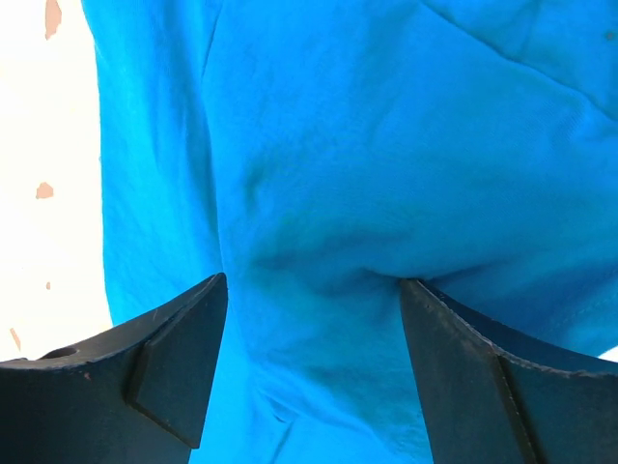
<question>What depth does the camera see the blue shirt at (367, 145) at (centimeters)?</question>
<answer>It's 13.0 cm away.</answer>
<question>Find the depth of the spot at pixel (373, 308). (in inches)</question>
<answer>Looks like 6.0 in.</answer>
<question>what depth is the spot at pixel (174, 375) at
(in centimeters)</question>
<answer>Depth: 9.3 cm.</answer>
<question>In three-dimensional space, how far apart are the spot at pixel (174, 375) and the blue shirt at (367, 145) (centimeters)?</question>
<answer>Approximately 9.1 cm.</answer>
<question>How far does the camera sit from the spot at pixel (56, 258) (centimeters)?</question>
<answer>I'd estimate 23.1 cm.</answer>
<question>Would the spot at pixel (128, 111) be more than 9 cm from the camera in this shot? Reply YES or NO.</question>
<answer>YES.</answer>
